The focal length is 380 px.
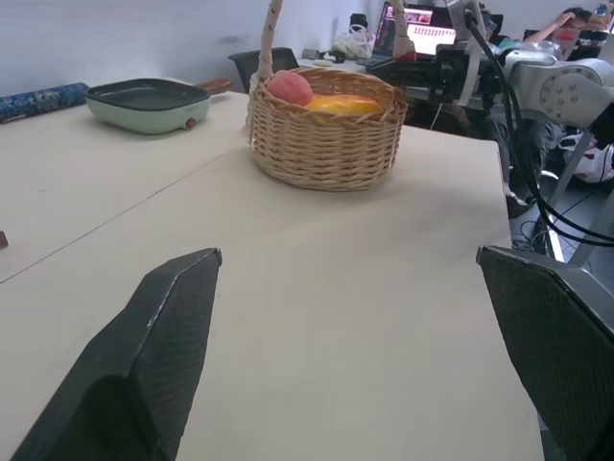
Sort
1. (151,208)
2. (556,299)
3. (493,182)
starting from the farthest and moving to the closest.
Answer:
(493,182)
(151,208)
(556,299)

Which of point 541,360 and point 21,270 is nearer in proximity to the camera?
point 541,360

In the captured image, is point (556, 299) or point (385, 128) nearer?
point (556, 299)

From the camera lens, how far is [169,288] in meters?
0.071

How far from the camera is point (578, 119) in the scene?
14.71 inches

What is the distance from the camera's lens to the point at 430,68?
1.317 ft

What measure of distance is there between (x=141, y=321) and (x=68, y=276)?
298mm

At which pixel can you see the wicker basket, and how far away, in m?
[326,144], 0.431 m

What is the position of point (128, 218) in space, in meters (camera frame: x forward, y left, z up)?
(0.389, 0.179, 0.015)

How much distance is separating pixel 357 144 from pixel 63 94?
58.9 centimetres

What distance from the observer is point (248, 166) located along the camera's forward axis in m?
0.524

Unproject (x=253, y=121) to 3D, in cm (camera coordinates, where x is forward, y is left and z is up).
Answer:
(48.1, 6.2, 14.1)

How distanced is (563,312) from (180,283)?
0.236 feet

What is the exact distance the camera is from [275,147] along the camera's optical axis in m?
0.460

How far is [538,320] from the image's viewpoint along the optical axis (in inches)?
2.96

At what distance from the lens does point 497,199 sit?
1.689 feet

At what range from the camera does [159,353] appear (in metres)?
0.064

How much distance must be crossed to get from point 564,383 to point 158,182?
45.8 cm
